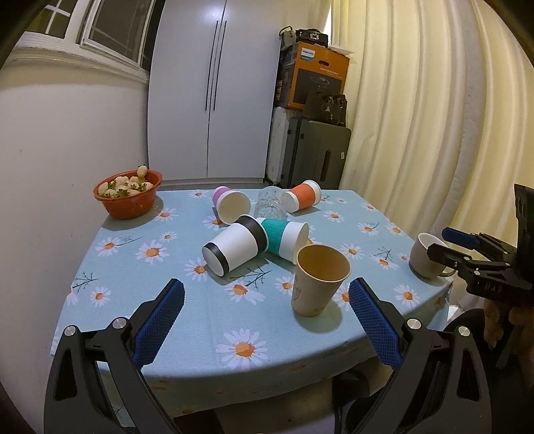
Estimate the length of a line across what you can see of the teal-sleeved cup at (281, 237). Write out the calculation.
Physical size ≈ 6.1 cm
Endpoints: (279, 256), (283, 220)
Apparent size = √((283 - 279)² + (256 - 220)²) = 36 px
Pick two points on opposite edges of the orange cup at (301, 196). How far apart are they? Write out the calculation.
Physical size ≈ 6.0 cm
Endpoints: (298, 185), (305, 208)
Apparent size = √((305 - 298)² + (208 - 185)²) = 24 px
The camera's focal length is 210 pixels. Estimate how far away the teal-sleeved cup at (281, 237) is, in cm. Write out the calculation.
Depth = focal length × physical size / apparent size = 210 × 6.1 / 36 = 35.6 cm
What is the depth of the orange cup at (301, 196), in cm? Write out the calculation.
Depth = focal length × physical size / apparent size = 210 × 6.0 / 24 = 52.5 cm
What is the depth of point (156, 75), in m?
1.09
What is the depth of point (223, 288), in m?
0.30
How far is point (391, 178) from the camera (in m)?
1.04
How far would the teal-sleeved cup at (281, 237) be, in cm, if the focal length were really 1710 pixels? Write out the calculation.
Depth = focal length × physical size / apparent size = 1710 × 6.1 / 36 = 289.8 cm
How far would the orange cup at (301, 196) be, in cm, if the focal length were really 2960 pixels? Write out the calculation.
Depth = focal length × physical size / apparent size = 2960 × 6.0 / 24 = 740.0 cm
